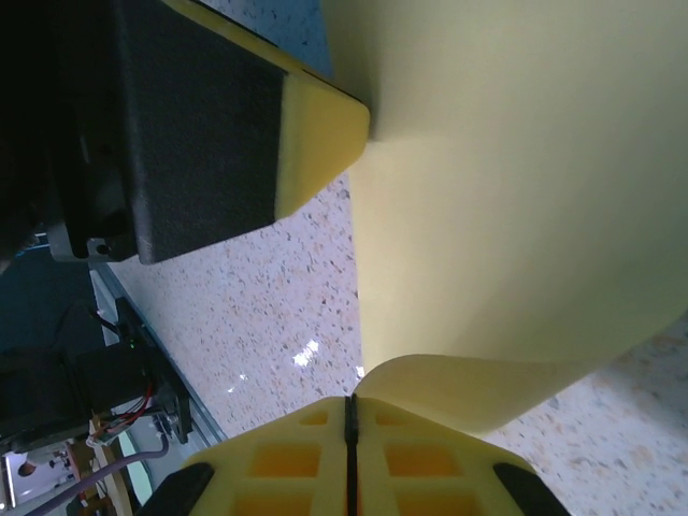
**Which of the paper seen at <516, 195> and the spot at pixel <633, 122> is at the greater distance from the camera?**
paper seen at <516, 195>

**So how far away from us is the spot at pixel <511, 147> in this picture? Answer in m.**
0.096

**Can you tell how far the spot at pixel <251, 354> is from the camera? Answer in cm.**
24.5

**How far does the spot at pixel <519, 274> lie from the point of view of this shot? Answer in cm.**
10.2

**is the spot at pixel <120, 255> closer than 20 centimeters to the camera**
Yes

